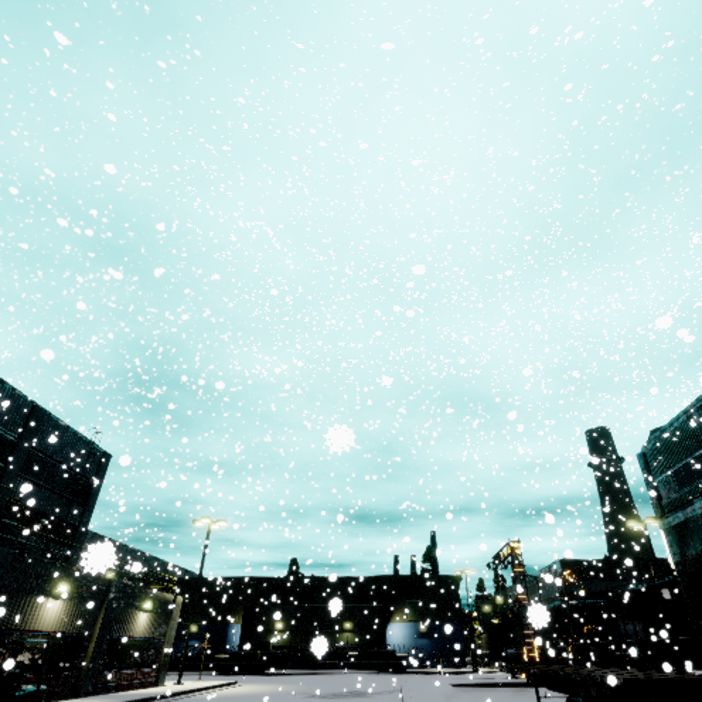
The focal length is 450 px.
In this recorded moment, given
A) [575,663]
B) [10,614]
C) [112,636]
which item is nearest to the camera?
[10,614]

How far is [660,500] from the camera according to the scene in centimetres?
3139

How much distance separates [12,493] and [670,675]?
1298 inches

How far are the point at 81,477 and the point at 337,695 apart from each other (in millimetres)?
23331

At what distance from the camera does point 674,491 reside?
29.9 m

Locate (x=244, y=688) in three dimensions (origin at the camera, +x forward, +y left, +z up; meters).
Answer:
(28.91, 6.62, -21.70)

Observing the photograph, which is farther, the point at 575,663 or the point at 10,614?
the point at 575,663

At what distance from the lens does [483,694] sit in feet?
82.0

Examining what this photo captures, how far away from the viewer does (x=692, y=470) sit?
28032 mm

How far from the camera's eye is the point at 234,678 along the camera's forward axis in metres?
40.7

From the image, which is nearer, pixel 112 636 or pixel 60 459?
pixel 112 636

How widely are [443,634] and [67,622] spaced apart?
168ft

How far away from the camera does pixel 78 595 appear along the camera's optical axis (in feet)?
70.7

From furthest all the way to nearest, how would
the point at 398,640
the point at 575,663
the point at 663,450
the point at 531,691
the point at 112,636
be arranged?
the point at 398,640, the point at 575,663, the point at 663,450, the point at 531,691, the point at 112,636

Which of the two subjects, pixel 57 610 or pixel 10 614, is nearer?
pixel 10 614

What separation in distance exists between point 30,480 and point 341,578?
43.9 m

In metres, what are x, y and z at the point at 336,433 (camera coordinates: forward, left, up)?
(2.23, 0.06, -0.42)

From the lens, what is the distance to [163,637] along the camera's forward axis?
1135 inches

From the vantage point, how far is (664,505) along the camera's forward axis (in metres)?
30.9

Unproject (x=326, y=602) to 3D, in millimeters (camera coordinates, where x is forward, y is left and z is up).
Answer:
(60929, 2962, -34431)

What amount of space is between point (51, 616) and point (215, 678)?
28.0m

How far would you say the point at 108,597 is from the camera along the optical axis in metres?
23.3

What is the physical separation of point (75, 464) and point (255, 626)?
32333 mm
